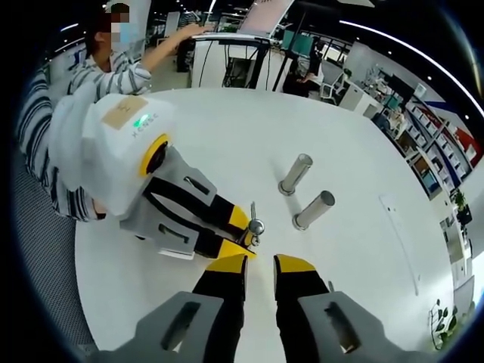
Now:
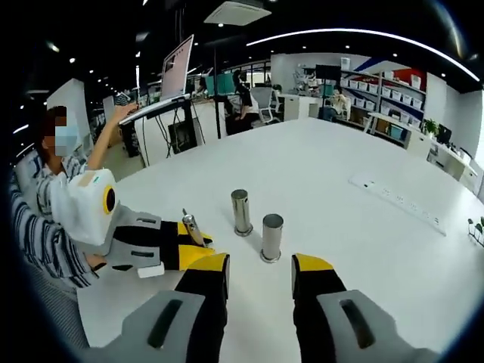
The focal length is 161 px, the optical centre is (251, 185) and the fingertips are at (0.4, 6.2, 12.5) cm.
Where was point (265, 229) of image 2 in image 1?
[316, 201]
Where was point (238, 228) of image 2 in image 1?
[283, 186]
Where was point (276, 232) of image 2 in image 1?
[324, 208]
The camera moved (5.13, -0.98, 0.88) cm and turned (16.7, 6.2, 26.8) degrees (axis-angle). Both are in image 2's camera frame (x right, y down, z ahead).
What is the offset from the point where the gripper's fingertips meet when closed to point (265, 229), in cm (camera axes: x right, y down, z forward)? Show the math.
Match in image 1: (316, 201)
Lens distortion: too large to triangulate
Depth by eye ≈ 15.0 cm
Right of the camera ≈ 1.4 cm
Down from the camera ≈ 4.3 cm
From the fingertips = (right, down, depth) − fingertips = (1.4, 4.3, 15.0) − (0.4, 6.2, 12.5) = (1.0, -1.9, 2.5) cm
Would the fingertips close on that exact spot? no
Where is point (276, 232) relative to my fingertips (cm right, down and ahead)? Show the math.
Match in image 1: (324, 208)
Lens distortion: too large to triangulate
Depth by eye ≈ 14.7 cm
Right of the camera ≈ 2.4 cm
Down from the camera ≈ 4.5 cm
From the fingertips = (right, down, depth) − fingertips = (2.4, 4.5, 14.7) − (0.4, 6.2, 12.5) = (2.0, -1.7, 2.2) cm
Would the fingertips close on that exact spot? no
